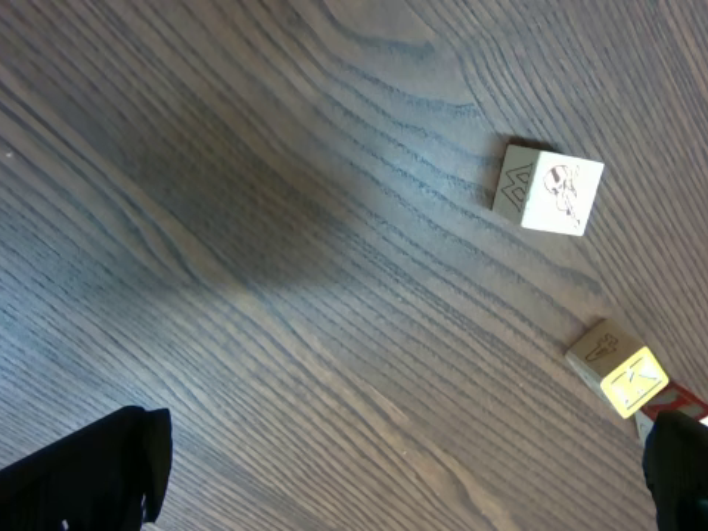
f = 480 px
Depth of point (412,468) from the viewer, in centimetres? The camera is 25.5cm from point (412,468).
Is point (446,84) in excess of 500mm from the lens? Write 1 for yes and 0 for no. 0
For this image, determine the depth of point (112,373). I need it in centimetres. Somewhere near 21.1cm.
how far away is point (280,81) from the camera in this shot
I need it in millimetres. 186mm.
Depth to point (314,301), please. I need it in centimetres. Maybe 21.5cm.
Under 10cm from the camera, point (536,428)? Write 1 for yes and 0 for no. 0
